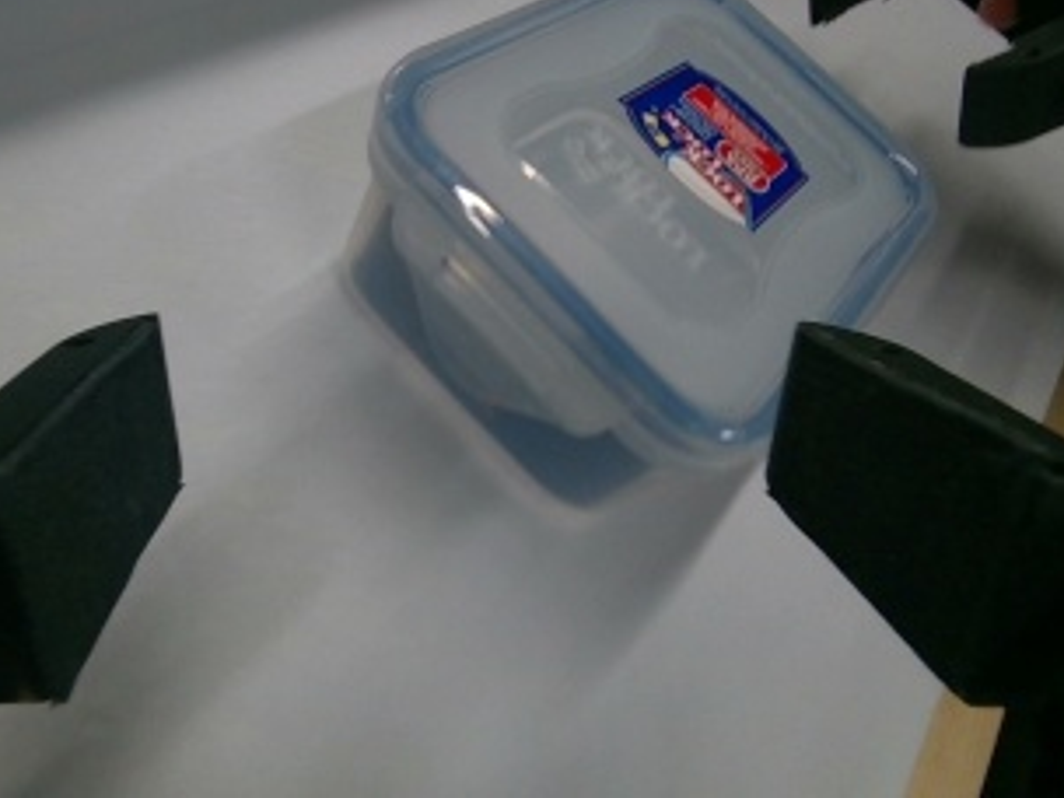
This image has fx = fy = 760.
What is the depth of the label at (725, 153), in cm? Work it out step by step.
Actual span ≈ 3.6 cm
Edge pixels: (654, 81), (780, 208)
Span in the image = √((780 − 654)² + (208 − 81)²) = 179 px
Distance from the camera = focal length × actual span ÷ span in the image = 760 × 3.6 ÷ 179 = 15.3 cm
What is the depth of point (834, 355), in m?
0.089
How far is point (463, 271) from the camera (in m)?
0.128
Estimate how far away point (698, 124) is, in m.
0.153
